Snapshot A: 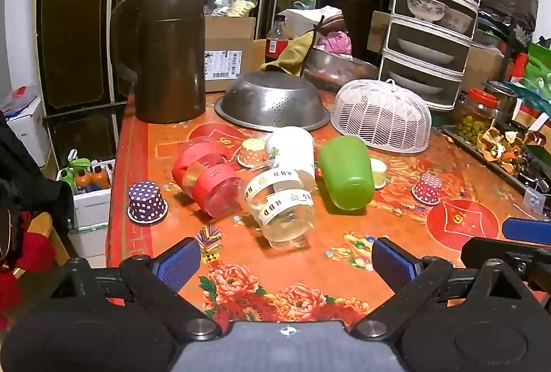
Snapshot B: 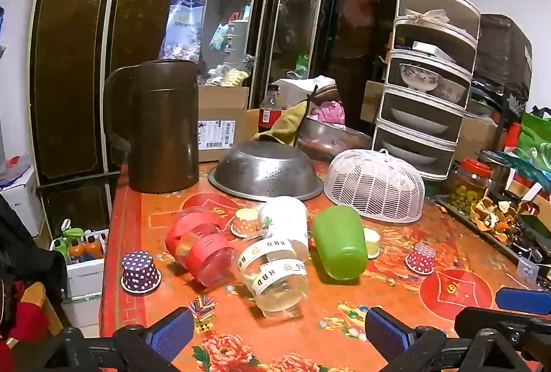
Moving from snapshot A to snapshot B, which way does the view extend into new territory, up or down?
Up.
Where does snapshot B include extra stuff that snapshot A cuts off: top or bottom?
Top.
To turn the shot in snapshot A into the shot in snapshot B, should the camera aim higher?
Yes.
